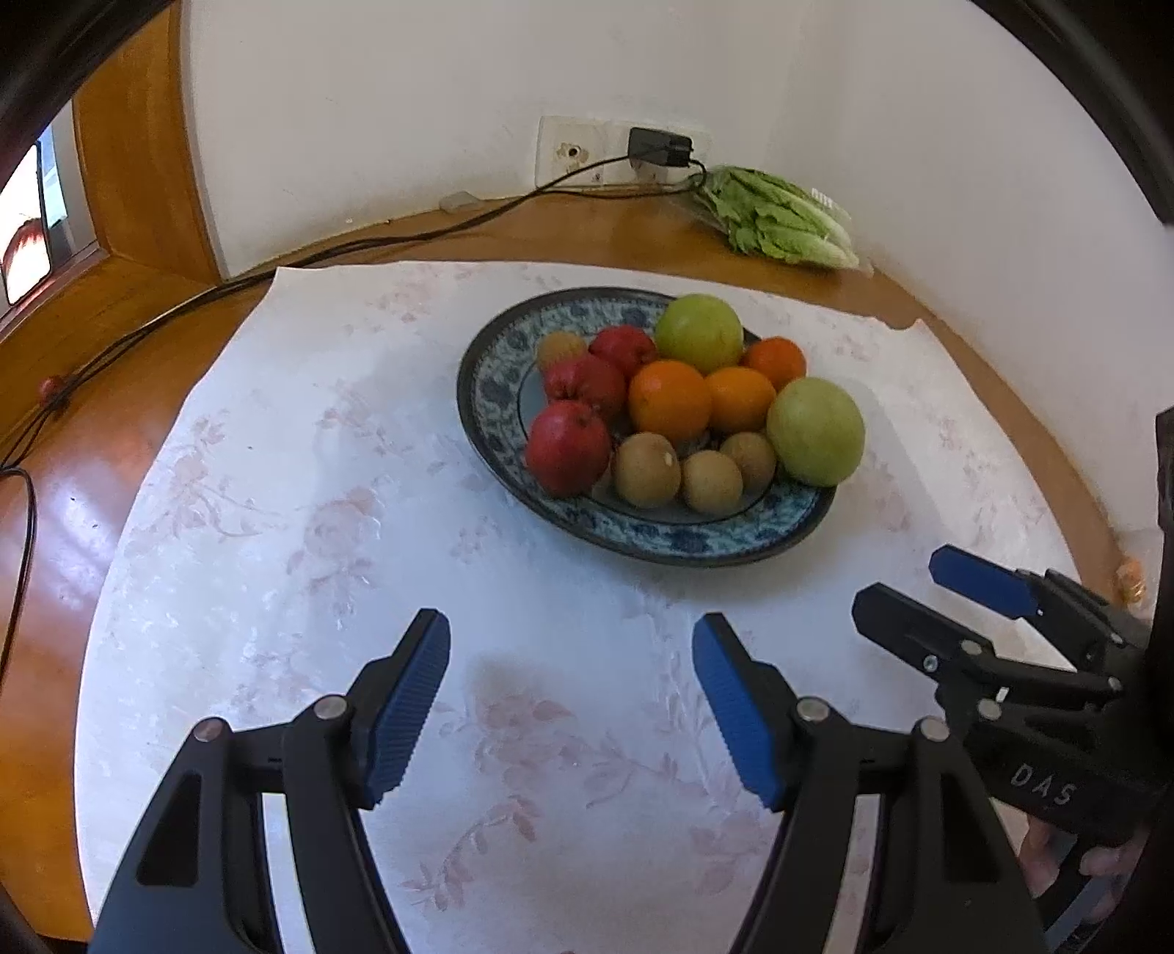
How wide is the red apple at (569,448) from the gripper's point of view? 2.9 cm
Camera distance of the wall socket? 37.2 cm
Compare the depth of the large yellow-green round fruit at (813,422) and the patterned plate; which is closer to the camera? The large yellow-green round fruit
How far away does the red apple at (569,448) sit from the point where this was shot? 14.7 cm
